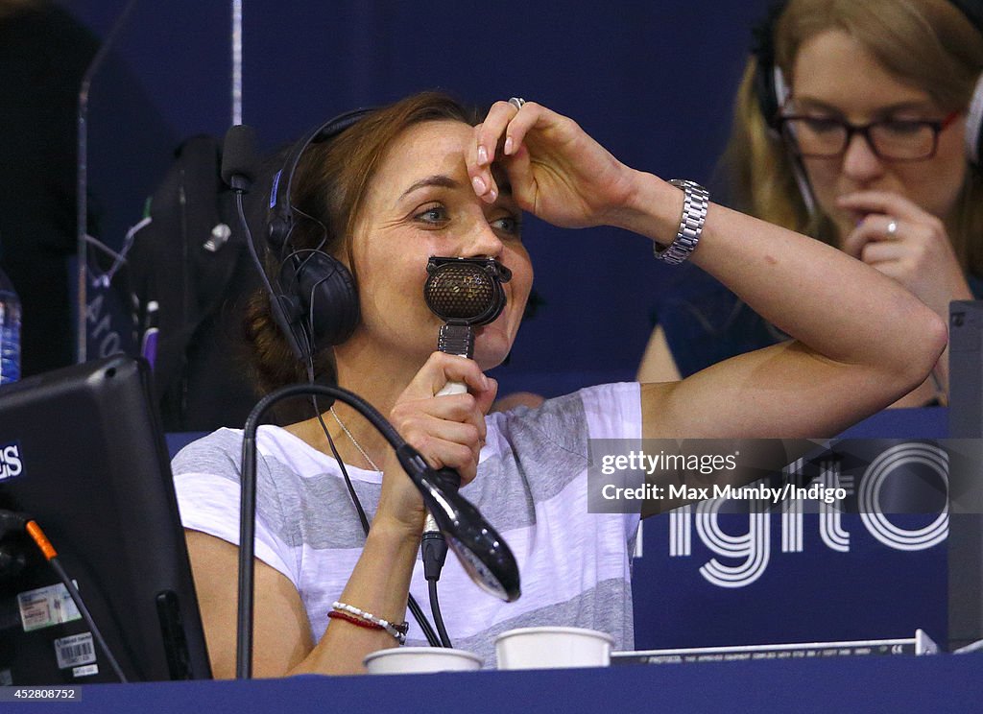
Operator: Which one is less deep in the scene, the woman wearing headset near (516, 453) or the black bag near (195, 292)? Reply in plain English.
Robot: Of the woman wearing headset near (516, 453) and the black bag near (195, 292), the camera is closer to the woman wearing headset.
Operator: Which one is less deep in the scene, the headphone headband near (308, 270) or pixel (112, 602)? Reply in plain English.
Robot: Of the headphone headband near (308, 270) and pixel (112, 602), the camera is closer to pixel (112, 602).
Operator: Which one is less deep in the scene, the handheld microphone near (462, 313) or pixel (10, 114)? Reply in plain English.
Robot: Of the handheld microphone near (462, 313) and pixel (10, 114), the camera is closer to the handheld microphone near (462, 313).
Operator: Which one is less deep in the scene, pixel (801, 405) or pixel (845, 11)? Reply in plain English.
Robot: Of pixel (801, 405) and pixel (845, 11), the camera is closer to pixel (801, 405).
